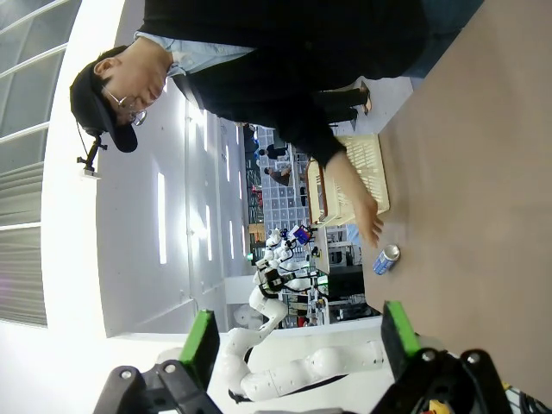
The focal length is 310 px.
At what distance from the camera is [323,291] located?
2.946 metres

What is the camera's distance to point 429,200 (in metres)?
0.634

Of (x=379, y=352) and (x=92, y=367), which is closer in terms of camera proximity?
(x=379, y=352)

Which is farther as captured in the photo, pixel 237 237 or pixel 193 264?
pixel 237 237

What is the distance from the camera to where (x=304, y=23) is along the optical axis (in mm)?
577

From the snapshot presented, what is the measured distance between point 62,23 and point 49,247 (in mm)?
3747

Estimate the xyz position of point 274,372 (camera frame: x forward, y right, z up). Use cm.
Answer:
(96.9, -1.9, -53.1)

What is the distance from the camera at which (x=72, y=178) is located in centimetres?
208.3

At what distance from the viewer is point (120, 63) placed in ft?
1.968

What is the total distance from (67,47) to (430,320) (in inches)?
133.54

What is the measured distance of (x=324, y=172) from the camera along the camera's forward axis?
0.893 m

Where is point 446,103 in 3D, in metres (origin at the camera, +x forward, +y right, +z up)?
(0.502, 0.310, 0.208)

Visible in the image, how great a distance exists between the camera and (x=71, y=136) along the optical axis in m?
2.111

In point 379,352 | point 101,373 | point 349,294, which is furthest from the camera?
point 349,294

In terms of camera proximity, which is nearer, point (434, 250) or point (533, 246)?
point (533, 246)

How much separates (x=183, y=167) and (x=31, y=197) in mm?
2113

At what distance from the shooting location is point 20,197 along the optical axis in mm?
2298

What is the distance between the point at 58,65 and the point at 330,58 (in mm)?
5291

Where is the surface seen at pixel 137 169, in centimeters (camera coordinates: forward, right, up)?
(280.5, -139.0, 44.8)

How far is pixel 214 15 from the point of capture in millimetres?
552

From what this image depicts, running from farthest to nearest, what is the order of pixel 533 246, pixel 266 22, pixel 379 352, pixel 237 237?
pixel 237 237
pixel 379 352
pixel 266 22
pixel 533 246

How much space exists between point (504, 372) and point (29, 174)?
3.475m

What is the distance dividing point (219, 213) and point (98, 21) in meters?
3.907
